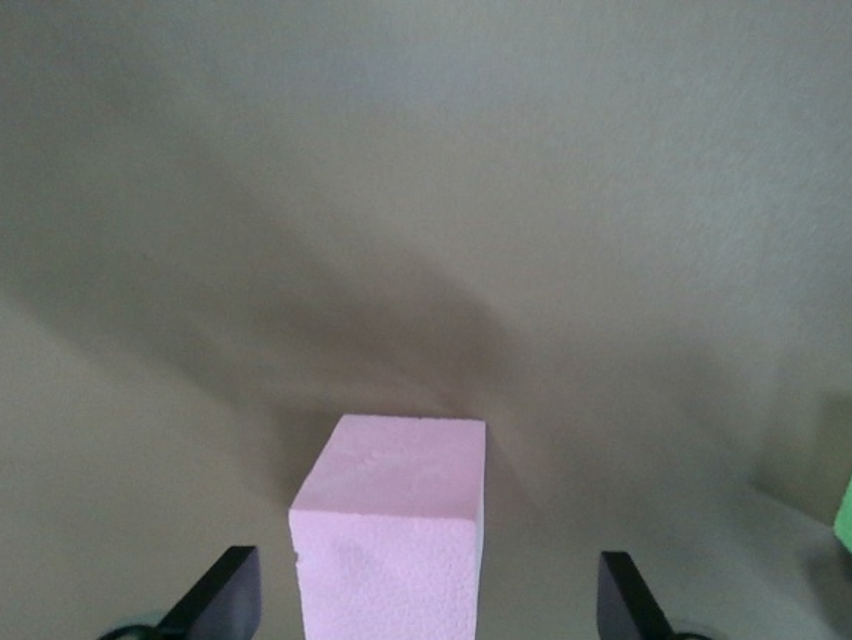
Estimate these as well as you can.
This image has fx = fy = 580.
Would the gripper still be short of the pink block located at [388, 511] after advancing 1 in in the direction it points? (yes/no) no
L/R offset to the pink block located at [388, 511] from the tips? left: 1.3 cm
